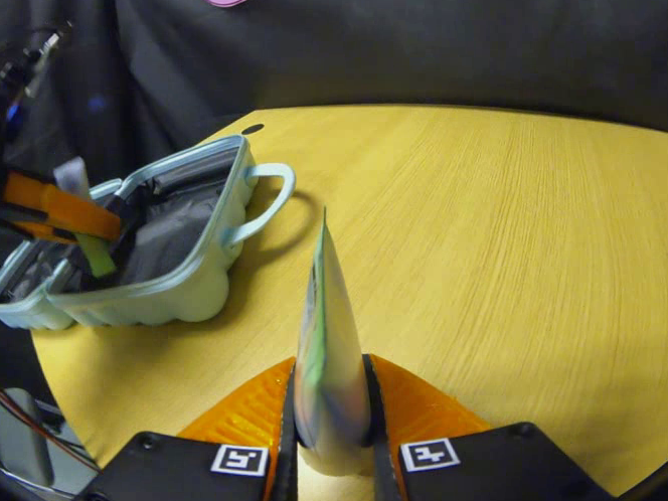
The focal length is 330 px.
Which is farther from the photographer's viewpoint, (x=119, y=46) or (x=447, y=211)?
(x=119, y=46)

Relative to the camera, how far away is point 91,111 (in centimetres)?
80.2

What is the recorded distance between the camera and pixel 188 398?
0.788 ft

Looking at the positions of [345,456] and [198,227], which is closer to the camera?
[345,456]

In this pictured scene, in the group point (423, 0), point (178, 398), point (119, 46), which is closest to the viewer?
point (178, 398)

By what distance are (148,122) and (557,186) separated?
1.234m

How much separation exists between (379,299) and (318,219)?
15.1cm

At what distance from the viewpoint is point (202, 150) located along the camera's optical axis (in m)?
0.453

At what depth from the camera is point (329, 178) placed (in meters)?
0.449

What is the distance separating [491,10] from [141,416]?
0.759 metres

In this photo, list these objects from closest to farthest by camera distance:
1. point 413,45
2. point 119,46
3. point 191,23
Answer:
point 413,45 < point 191,23 < point 119,46

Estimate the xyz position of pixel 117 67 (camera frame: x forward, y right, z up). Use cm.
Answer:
(79.0, -79.7, 72.5)

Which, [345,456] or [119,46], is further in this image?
[119,46]

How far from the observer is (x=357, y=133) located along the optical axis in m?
0.546

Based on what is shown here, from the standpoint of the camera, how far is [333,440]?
85 mm

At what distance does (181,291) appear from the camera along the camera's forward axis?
26.9 centimetres

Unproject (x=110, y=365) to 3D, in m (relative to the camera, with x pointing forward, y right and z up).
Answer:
(0.284, -0.254, -0.159)

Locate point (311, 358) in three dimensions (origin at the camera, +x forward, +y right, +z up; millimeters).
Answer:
(95, -7, -38)

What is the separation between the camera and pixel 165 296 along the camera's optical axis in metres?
0.268

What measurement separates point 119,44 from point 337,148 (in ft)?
3.483

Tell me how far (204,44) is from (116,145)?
569 millimetres

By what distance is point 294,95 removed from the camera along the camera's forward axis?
2.196 feet

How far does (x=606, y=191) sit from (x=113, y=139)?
1.351 meters
